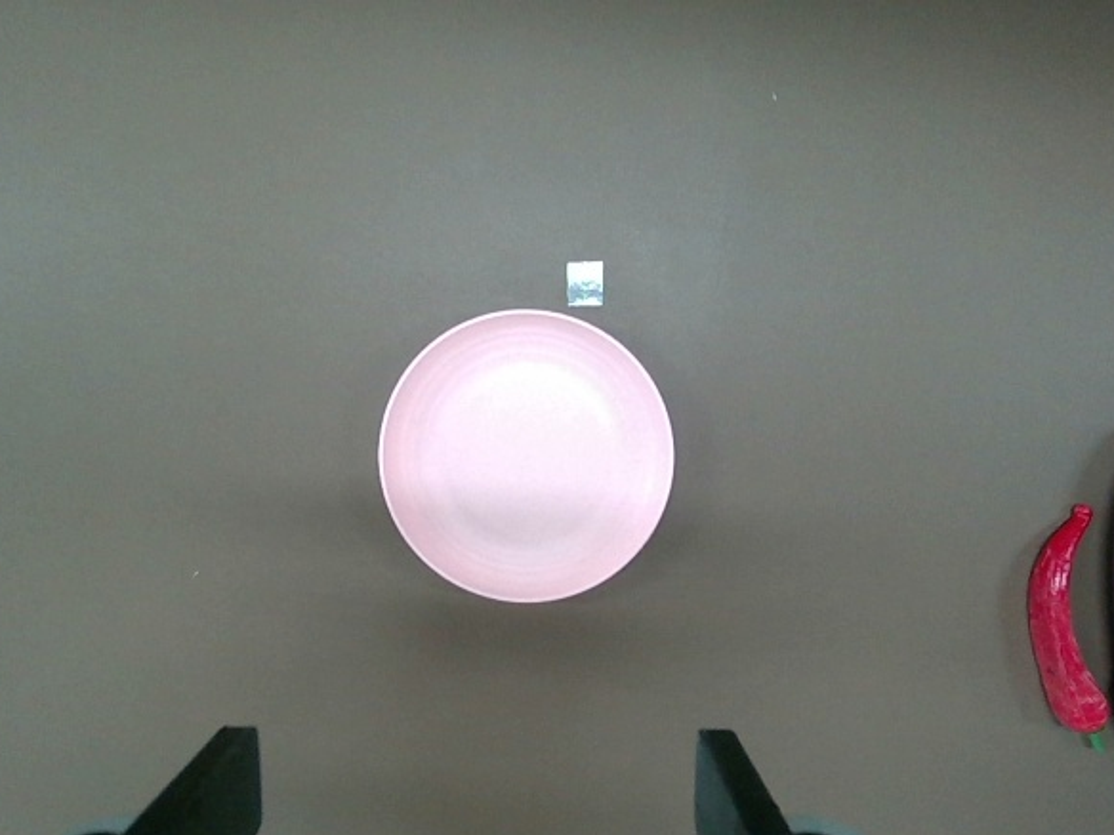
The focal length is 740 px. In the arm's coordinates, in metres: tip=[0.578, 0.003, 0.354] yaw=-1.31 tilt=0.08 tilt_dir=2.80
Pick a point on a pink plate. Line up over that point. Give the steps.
Pink plate: at (527, 452)
Where the gripper would land: (534, 478)
Gap right in the image: about -0.005 m
Gap up in the image: about 0.018 m
Image right, in the arm's axes = (cos(yaw), sin(yaw)) = (cos(-1.31), sin(-1.31)) = (0.258, -0.966)
Image up, in the arm's axes = (-sin(yaw), cos(yaw)) = (0.966, 0.258)
Move = gap right * image right + gap up * image up = -0.005 * (0.258, -0.966) + 0.018 * (0.966, 0.258) = (0.016, 0.009) m
New position = tip + move = (0.578, 0.003) + (0.016, 0.009) = (0.594, 0.012) m
Distance to move = sqrt(0.016^2 + 0.009^2) = 0.018 m
Lined up before the move (within 0.02 m)? 0.018 < 0.02, so yes
